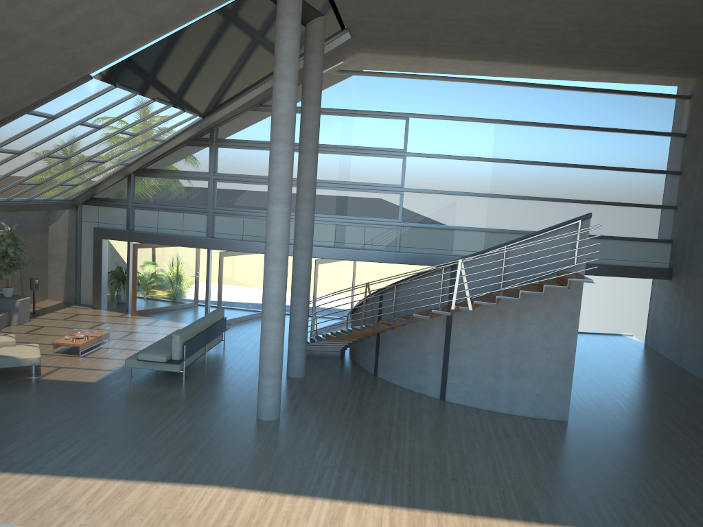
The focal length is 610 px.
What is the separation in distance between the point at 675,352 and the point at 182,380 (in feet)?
39.2

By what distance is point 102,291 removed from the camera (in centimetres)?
1695

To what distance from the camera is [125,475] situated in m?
7.66

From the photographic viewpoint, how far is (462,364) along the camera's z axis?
11036 mm

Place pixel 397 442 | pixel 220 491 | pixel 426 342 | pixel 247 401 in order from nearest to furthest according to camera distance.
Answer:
1. pixel 220 491
2. pixel 397 442
3. pixel 247 401
4. pixel 426 342

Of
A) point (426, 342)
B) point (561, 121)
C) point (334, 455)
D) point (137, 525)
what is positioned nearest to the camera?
point (137, 525)

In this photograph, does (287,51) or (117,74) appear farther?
(117,74)

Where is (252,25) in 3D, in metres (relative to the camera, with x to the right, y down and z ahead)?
(-1.66, -4.01, 10.27)

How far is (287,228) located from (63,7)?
4.14m

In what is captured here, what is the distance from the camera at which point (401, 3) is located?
10857 mm

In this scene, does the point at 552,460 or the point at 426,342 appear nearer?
the point at 552,460

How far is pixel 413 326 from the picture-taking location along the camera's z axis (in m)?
11.6

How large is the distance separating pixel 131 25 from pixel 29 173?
5757 millimetres

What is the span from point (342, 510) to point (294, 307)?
207 inches

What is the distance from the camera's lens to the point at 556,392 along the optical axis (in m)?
10.6

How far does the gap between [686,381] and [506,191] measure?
6022 millimetres

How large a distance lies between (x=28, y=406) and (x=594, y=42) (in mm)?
12595

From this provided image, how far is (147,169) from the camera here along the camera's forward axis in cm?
1642

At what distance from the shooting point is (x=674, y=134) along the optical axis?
15.6m

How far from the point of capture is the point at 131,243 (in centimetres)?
1679

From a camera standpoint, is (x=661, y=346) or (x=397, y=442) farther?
(x=661, y=346)

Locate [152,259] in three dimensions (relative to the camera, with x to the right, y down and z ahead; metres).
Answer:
(-5.48, -0.10, 16.73)

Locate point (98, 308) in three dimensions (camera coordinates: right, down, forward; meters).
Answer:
(-7.05, 1.25, 16.97)
